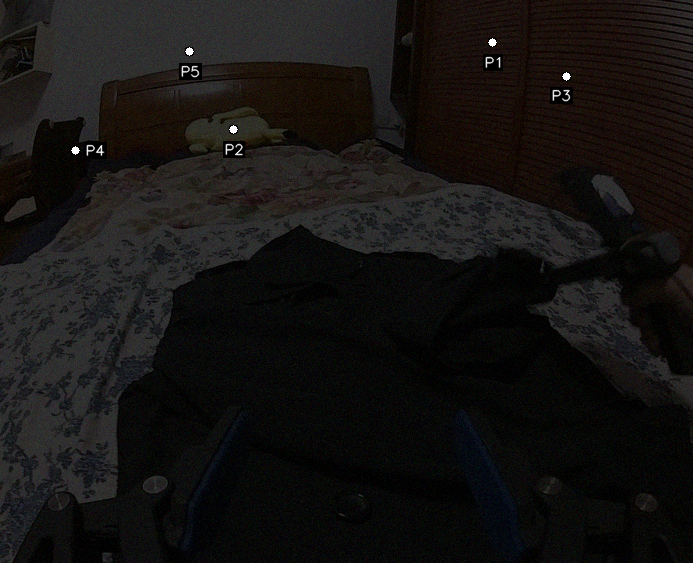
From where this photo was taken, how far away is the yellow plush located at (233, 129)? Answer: 142.2 centimeters
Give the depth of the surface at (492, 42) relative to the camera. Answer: 103.3 centimeters
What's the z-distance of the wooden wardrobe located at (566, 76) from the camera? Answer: 79.7 centimeters
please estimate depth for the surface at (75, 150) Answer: 107.2 centimeters
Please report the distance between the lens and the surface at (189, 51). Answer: 138.0 centimeters
